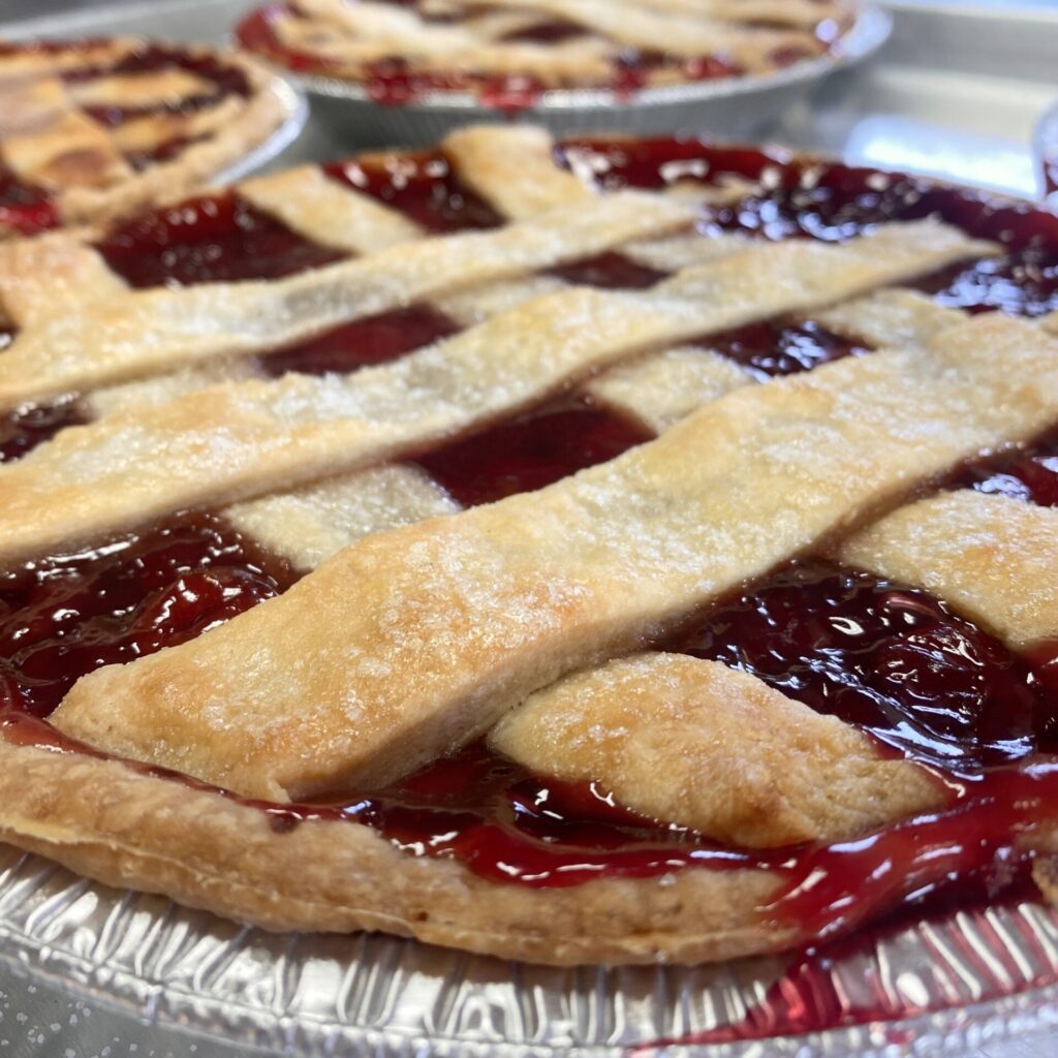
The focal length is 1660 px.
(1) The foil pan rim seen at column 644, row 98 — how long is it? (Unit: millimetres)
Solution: 219mm
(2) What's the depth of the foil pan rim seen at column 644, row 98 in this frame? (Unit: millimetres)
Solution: 610mm
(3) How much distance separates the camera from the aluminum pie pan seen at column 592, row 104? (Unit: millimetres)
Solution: 607mm
